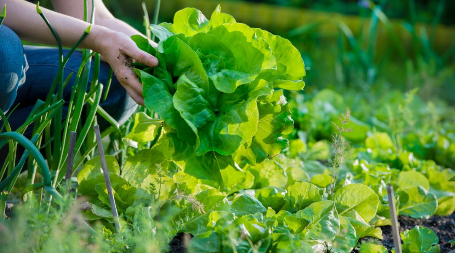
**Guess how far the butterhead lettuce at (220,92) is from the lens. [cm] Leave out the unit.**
136.0

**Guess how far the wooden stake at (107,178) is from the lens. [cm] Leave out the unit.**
126.0

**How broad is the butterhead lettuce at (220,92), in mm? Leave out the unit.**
319

